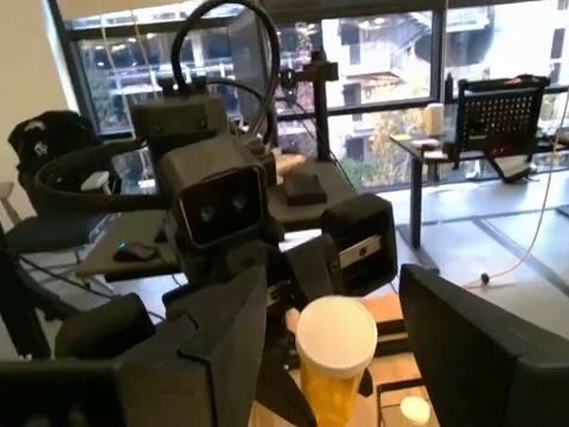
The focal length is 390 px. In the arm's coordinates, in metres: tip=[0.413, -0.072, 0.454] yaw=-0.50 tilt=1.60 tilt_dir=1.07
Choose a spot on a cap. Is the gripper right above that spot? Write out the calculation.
Cap: pixel (332, 332)
Spot straight below the gripper: (342, 360)
Offset right in the picture ≈ -0.003 m
Offset up in the picture ≈ 0.009 m
Picture right, in the arm's axes = (cos(yaw), sin(yaw)) = (cos(-0.50), sin(-0.50)) = (0.878, -0.479)
Picture up, in the arm's axes = (-sin(yaw), cos(yaw)) = (0.479, 0.878)
Move = offset right × picture right + offset up × picture up = -0.003 × (0.878, -0.479) + 0.009 × (0.479, 0.878) = (0.002, 0.009) m
Target = tip + move = (0.413, -0.072) + (0.002, 0.009) = (0.415, -0.063) m
Length of the move = √(0.002² + 0.009²) = 0.009 m
Lined up (within 0.02 m)? 0.009 < 0.02, so yes
